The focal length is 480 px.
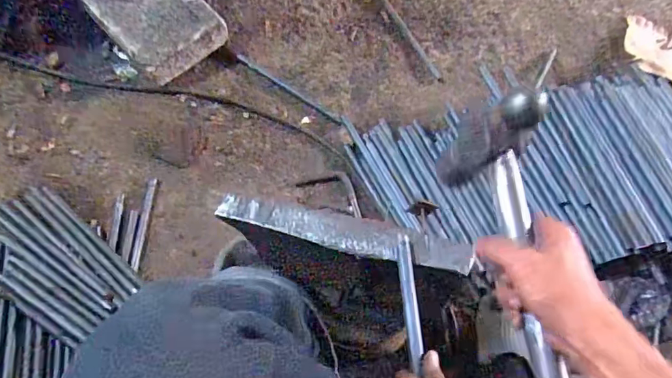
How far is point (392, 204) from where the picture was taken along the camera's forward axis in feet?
3.134

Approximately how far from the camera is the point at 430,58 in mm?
1171

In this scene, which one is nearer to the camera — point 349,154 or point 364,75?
point 349,154

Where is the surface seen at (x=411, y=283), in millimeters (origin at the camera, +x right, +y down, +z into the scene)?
(81, 102, 519)

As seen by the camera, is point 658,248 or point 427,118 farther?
point 427,118

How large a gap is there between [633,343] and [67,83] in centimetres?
114.0

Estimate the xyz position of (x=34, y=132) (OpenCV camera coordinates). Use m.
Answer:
(-0.627, -0.117, 1.001)

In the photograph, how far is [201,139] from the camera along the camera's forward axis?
3.339ft

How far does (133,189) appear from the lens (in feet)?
3.131

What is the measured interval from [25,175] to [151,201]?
0.873 ft

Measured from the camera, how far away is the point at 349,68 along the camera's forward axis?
3.790 feet

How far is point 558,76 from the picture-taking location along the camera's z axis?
1174mm

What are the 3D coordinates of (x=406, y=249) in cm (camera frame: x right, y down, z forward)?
(7.8, 6.8, 53.4)

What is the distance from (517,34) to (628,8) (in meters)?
0.360

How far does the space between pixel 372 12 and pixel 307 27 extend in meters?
0.181

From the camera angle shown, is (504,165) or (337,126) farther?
(337,126)

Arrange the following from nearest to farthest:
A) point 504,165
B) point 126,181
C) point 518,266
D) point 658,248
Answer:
point 518,266
point 504,165
point 658,248
point 126,181

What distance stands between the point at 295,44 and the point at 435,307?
0.690 metres

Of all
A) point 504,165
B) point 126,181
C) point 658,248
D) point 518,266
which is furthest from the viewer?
point 126,181

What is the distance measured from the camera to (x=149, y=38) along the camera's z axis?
1.033 m

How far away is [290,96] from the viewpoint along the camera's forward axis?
1.090 metres

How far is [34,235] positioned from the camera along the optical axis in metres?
0.890

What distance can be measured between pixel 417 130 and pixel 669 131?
0.481 m
